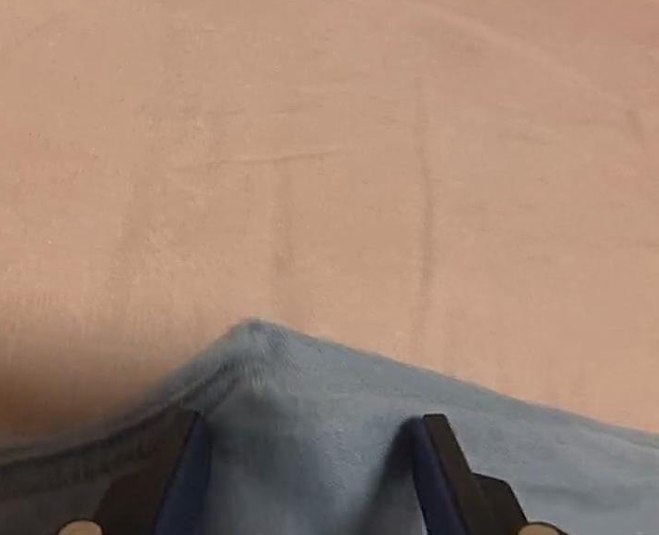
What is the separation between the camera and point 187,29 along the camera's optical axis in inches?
6.96

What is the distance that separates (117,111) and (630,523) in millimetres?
195

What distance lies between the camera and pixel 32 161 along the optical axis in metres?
0.14

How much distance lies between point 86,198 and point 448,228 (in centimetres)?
10.8

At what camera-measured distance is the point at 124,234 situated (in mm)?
137

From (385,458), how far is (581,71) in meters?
0.24

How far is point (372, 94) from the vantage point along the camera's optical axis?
0.634 feet

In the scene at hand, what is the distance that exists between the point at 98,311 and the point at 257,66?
9.9cm

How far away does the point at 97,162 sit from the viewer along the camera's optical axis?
0.468 feet

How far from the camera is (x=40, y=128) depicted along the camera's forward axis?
0.460 feet

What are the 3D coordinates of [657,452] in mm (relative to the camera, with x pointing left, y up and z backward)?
(-103, -57, -150)

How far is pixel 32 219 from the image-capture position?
12.8 cm

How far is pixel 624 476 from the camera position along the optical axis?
141 millimetres

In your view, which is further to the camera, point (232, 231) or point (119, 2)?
point (119, 2)

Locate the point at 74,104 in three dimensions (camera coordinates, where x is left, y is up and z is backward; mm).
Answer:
(73, 47, -148)

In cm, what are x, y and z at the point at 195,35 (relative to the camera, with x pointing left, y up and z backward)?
(4.5, 7.8, -17.7)

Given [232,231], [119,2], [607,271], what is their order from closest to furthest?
1. [232,231]
2. [119,2]
3. [607,271]

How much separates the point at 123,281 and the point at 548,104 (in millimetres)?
197

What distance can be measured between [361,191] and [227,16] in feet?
0.27

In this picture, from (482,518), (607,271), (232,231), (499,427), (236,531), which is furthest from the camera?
(607,271)

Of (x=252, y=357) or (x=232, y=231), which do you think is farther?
(x=232, y=231)

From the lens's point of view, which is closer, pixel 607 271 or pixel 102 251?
pixel 102 251

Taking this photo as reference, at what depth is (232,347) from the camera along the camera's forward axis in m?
0.12
